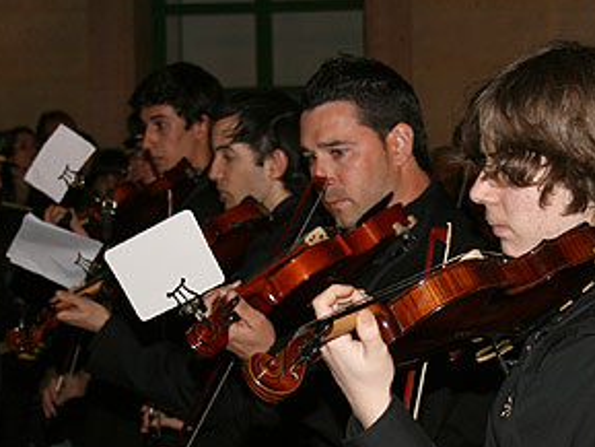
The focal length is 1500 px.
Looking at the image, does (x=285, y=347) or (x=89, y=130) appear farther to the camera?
(x=89, y=130)

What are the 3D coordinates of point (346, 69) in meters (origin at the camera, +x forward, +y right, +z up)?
(3.99, 0.13, 0.41)

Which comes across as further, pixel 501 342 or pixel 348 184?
pixel 348 184

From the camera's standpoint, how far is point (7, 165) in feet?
32.0

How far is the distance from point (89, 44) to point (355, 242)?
882cm

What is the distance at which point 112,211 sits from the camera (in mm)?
5669

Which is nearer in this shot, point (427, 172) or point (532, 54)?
point (532, 54)

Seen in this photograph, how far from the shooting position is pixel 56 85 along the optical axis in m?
12.0

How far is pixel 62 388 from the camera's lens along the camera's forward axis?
6294 millimetres

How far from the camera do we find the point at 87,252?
4833 mm

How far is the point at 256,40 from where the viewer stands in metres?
12.5

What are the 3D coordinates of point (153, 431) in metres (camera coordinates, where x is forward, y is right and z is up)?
(4.76, -0.45, -0.66)

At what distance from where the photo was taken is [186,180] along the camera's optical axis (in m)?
5.57

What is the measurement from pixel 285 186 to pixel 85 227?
145 cm

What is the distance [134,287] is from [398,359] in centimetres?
106

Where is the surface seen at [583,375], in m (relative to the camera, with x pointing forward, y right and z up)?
(2.16, 0.42, -0.22)

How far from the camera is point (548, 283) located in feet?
7.68

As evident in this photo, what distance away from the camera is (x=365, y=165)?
3925 mm

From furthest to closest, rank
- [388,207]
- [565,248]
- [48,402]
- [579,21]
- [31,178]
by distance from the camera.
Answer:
[579,21] > [48,402] > [31,178] > [388,207] > [565,248]

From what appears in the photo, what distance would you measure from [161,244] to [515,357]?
0.96 meters

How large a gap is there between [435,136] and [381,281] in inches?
296

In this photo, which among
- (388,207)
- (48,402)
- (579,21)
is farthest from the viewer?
(579,21)

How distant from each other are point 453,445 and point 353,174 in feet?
2.79
